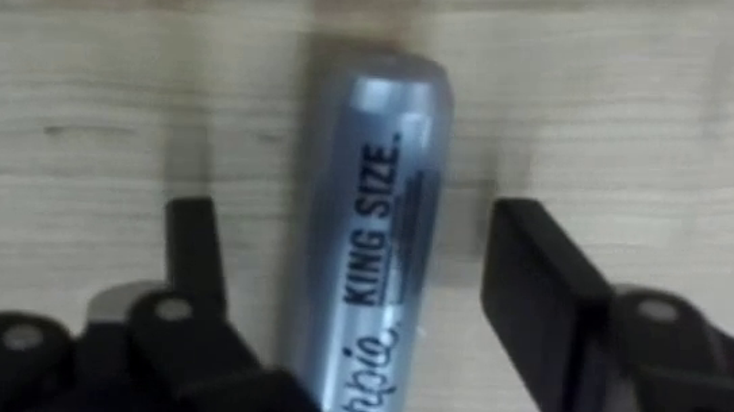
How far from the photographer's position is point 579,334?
0.144m

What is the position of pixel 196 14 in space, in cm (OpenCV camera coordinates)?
(-2.7, -3.1, 15.7)

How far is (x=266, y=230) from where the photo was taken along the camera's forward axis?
0.175 metres

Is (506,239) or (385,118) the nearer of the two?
(385,118)

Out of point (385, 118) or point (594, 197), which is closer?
point (385, 118)

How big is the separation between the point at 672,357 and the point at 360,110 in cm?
5.3

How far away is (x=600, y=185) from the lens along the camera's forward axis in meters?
0.181

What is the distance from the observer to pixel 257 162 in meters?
0.169

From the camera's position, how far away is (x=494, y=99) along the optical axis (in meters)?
0.171

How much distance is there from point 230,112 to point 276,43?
0.014 meters

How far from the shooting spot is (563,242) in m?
0.157

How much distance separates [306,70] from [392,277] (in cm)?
3.6

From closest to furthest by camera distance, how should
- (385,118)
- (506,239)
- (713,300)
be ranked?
(385,118), (506,239), (713,300)

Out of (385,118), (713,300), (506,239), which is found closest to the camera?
(385,118)

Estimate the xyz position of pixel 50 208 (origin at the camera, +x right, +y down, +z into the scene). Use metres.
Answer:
(-0.055, 0.001, 0.167)

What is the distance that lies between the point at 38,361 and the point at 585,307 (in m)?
0.074

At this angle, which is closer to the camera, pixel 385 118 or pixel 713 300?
pixel 385 118

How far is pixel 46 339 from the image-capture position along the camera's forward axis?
0.112 metres

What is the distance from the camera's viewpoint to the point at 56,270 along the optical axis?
0.172 m

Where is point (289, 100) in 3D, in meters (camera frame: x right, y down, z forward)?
(-0.013, -0.018, 0.166)

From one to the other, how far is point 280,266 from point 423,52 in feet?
0.150

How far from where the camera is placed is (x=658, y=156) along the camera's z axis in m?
0.181

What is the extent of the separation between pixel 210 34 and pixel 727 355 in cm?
8.7
